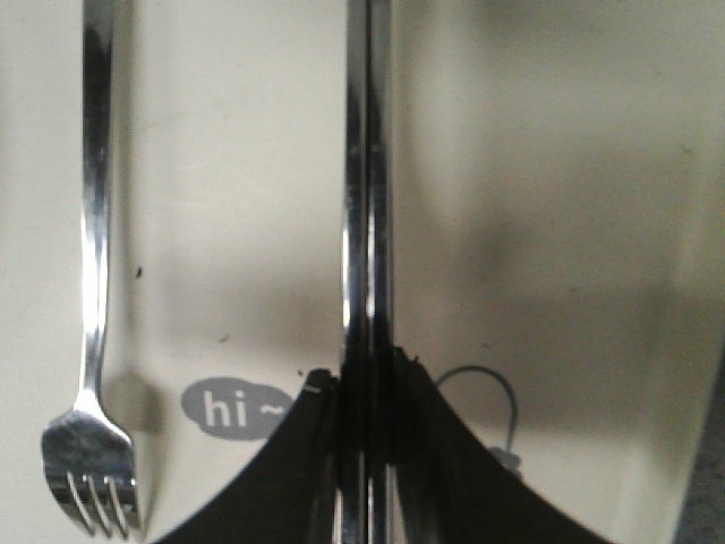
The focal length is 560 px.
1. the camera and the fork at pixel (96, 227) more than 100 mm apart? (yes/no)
Yes.
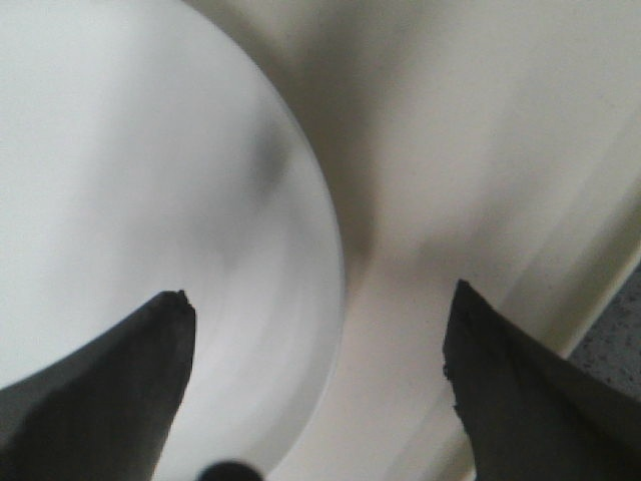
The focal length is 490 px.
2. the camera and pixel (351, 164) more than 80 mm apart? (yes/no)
Yes.
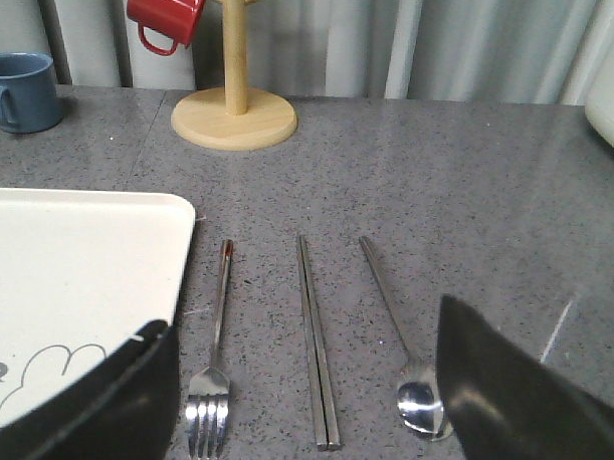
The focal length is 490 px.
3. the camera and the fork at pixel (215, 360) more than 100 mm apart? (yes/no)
Yes.
